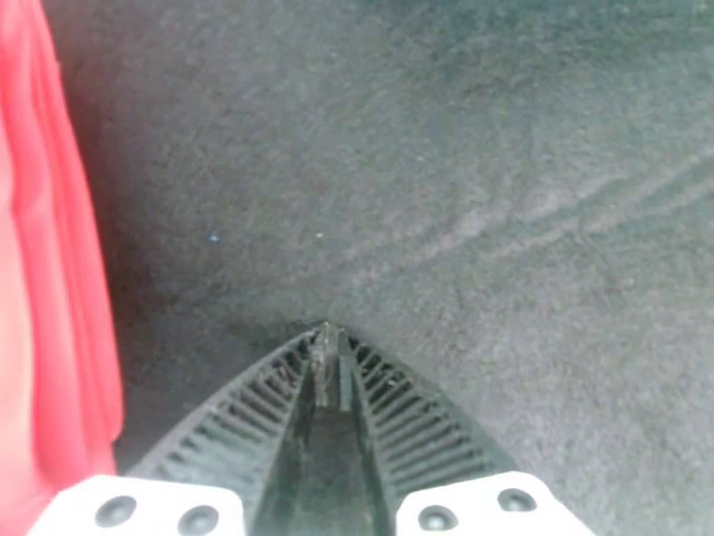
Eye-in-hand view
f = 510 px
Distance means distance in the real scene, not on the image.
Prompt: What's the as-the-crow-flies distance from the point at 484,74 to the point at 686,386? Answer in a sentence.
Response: The distance is about 92 millimetres.

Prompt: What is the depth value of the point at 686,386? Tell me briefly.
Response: Maybe 123 millimetres.

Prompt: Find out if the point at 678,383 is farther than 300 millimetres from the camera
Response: No

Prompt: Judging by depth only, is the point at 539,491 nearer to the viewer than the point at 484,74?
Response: Yes

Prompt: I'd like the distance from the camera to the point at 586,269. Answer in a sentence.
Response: It's 127 millimetres away.

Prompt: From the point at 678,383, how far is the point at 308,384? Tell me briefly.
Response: Roughly 89 millimetres.

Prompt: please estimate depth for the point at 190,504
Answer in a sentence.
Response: The camera is 75 millimetres from the point at 190,504.

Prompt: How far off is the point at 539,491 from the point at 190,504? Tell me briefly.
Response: Straight line: 52 millimetres.

